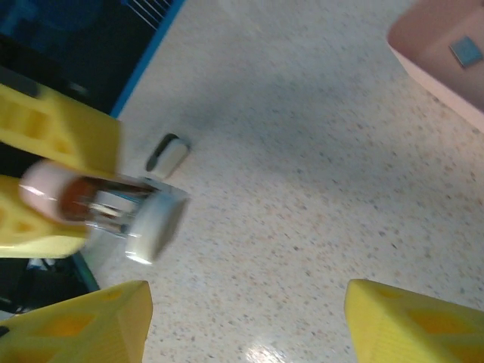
1. What's the sideways correction so the jaws line up with the pink tray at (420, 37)? [cm] Roughly is fine. Write numbers in words.
Right: fourteen centimetres
2. Camera-to-pink tray range? [cm] Roughly is fine. Write numbers in words.
Twenty-four centimetres
3. Looking at the wrist feed, should the fingers be moved up or down to point at the pink tray?
Up
